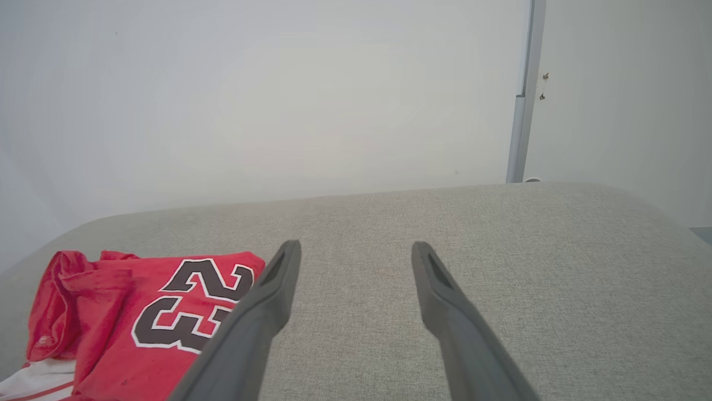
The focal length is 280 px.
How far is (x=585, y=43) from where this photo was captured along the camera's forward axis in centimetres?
52.4

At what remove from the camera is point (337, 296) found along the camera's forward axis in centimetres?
26.9

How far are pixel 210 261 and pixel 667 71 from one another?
2.791 feet

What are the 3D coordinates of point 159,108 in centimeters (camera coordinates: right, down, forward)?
(-41.5, -19.6, 58.6)

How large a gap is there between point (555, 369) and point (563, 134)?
1.872 feet

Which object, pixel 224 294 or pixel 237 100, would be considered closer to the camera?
pixel 224 294

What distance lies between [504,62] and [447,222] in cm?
35.6

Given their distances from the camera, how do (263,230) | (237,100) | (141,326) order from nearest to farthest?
(141,326) → (263,230) → (237,100)

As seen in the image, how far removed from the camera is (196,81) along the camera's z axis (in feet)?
1.83

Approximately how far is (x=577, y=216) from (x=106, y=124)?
0.88m

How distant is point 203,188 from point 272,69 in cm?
32.7

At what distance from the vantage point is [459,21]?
0.49 meters

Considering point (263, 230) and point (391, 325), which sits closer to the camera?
point (391, 325)

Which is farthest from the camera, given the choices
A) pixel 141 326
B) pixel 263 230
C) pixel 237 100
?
pixel 237 100

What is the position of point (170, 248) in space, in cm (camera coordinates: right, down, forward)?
(-25.9, 6.8, 38.9)

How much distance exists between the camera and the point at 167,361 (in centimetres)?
19.6

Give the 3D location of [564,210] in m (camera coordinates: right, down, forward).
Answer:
(0.257, 0.013, 0.349)

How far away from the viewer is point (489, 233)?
0.32m

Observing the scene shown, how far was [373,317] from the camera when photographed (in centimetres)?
24.5

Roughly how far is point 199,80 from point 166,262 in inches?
16.98

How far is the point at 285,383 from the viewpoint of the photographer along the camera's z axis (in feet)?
0.69

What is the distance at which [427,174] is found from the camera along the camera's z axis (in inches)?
24.21

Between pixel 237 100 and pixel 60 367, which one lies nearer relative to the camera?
pixel 60 367
